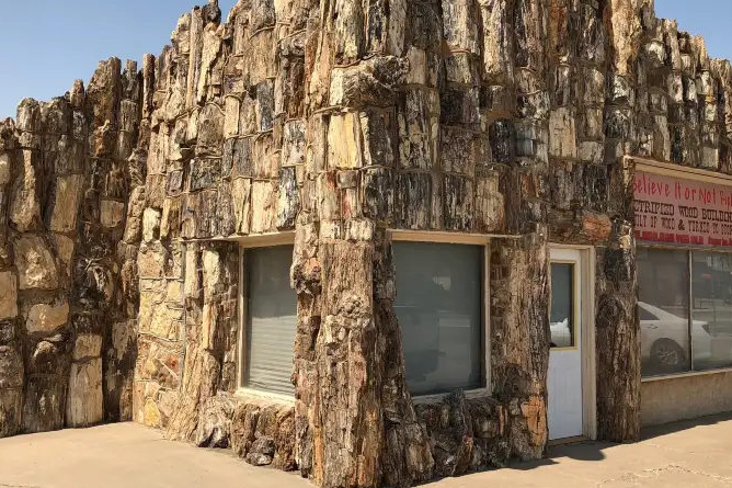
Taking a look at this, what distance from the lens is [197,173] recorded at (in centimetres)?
907

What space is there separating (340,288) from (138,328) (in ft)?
14.1

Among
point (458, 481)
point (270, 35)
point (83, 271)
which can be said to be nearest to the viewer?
point (458, 481)

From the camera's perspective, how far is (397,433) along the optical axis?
6.90 metres

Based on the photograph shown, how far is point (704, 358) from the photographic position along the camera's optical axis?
35.5 ft

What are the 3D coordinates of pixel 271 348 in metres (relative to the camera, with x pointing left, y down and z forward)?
(1.02, 1.12, 8.30)

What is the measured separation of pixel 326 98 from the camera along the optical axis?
724 cm

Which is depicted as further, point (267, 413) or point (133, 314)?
point (133, 314)

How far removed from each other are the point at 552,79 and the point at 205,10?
429 centimetres

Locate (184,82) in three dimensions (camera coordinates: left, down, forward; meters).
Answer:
(2.29, -2.04, 9.71)

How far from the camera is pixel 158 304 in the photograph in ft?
31.9

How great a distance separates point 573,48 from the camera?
29.2 ft

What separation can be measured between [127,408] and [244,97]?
4.47 m

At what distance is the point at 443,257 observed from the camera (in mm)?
7822

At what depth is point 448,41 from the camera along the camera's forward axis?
7.71m

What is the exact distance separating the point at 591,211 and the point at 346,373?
3813 mm

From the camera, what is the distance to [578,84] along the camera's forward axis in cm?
892

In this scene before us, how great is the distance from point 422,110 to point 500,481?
351 centimetres

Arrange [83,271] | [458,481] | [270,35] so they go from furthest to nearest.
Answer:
[83,271] > [270,35] > [458,481]

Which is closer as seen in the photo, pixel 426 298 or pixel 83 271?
pixel 426 298

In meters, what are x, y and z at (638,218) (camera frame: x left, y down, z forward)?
(-3.46, -0.32, 9.80)

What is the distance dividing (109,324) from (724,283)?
8.67m

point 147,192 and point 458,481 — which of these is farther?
point 147,192
